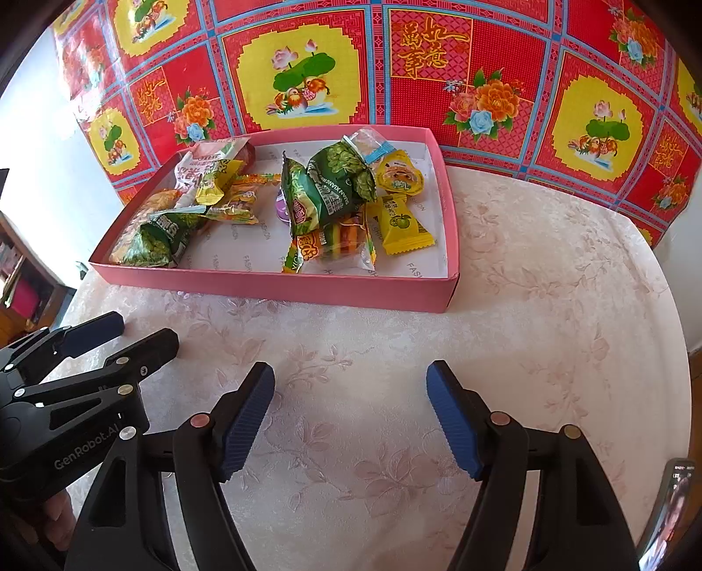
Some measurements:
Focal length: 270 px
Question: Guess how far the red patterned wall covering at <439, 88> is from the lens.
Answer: That's 16.7 cm.

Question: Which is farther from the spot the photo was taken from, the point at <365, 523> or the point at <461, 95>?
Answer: The point at <461, 95>, it's more distant.

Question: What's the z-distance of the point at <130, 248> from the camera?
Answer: It's about 14.6 cm away.

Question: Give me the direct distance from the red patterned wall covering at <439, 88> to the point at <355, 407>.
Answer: It comes to 23.9 cm.

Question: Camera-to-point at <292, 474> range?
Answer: I'd say 9.8 cm.

